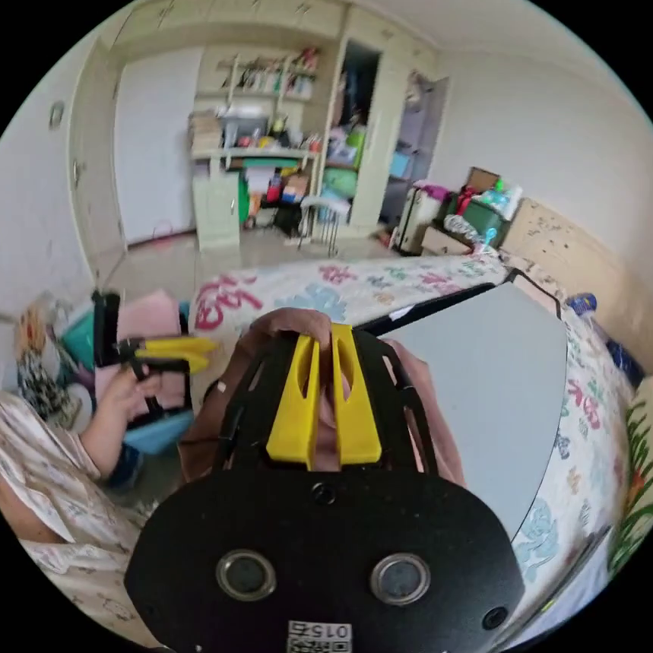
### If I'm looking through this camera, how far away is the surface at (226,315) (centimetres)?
Approximately 65.8 cm.

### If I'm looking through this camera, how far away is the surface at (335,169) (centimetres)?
Approximately 308.6 cm.

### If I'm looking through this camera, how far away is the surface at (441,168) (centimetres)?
Approximately 294.4 cm.

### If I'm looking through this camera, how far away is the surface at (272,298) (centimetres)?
Approximately 76.4 cm.

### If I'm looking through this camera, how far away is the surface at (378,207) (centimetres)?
Approximately 376.5 cm.

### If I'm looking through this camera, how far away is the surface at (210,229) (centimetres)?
Approximately 282.8 cm.

